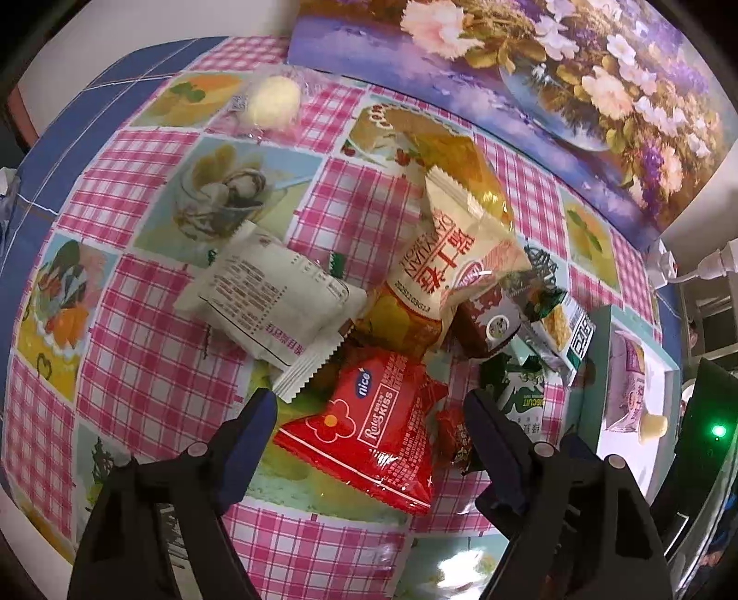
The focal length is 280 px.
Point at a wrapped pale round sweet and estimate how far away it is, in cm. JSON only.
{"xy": [272, 99], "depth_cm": 16.4}
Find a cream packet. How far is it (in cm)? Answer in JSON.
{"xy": [448, 273], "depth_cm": 11.8}
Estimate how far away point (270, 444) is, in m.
0.142
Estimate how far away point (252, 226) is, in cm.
15.0
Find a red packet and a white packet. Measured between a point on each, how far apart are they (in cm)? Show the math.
Red packet: pixel (369, 429), depth ≈ 11.1 cm
White packet: pixel (272, 296), depth ≈ 12.3 cm
Gap across the image ≈ 7.1 cm
Depth gap = 12.3 − 11.1 = 1.2 cm
Distance = √(gap across the image² + depth gap²) = √(7.1² + 1.2²) = 7.2 cm
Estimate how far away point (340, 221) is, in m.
0.185
